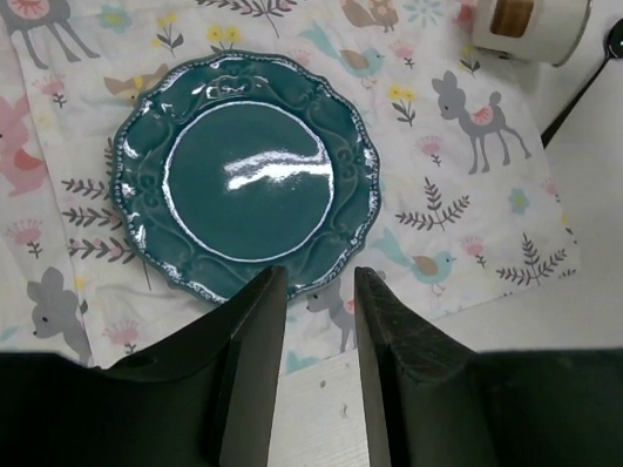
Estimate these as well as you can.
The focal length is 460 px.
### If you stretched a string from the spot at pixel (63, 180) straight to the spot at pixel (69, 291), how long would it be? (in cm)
8.2 cm.

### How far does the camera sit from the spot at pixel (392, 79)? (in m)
0.415 m.

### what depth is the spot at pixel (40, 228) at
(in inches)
13.4 in.

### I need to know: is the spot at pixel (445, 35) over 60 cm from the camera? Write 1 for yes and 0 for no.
0

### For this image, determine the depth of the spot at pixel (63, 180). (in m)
0.346 m.

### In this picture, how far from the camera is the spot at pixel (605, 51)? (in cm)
47.7 cm.

